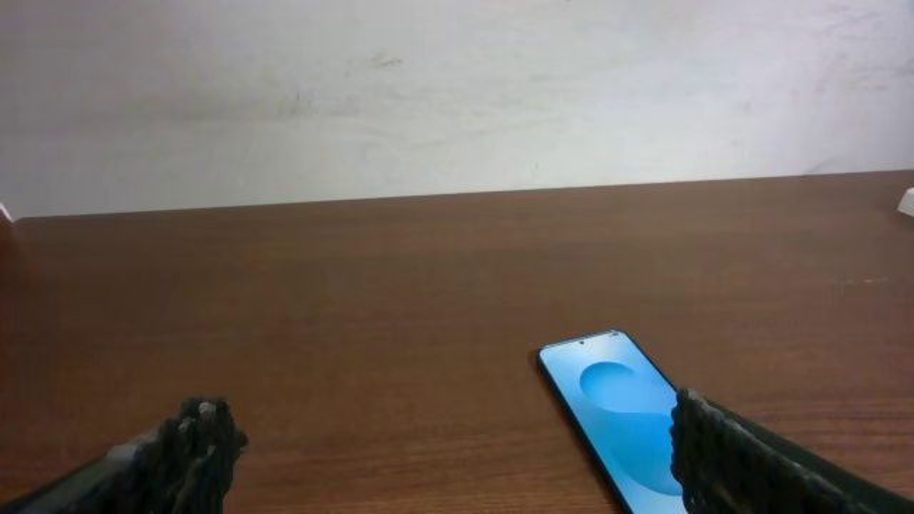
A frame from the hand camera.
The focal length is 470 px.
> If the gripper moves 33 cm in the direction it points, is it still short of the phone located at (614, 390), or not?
no
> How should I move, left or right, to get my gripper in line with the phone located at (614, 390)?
right
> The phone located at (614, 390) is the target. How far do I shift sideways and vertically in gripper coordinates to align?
10.6 cm to the right; 14.8 cm down
